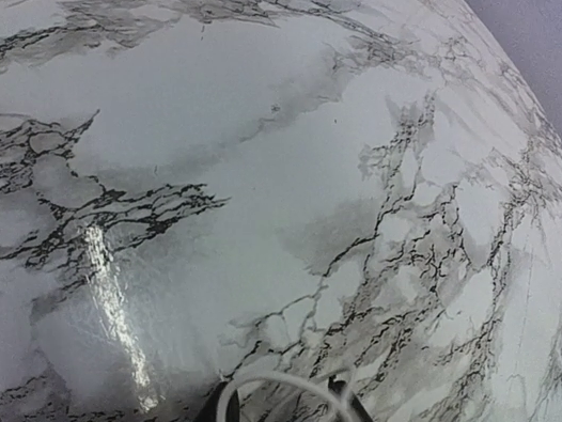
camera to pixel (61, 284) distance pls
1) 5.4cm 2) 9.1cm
2)
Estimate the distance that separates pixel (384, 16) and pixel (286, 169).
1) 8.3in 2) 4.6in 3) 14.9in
1)
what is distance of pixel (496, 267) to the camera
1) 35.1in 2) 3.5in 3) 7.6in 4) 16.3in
3)
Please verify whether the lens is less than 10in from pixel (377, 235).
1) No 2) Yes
2)
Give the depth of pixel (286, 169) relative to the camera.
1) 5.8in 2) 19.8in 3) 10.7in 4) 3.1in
1)
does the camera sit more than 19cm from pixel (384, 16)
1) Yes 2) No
1)
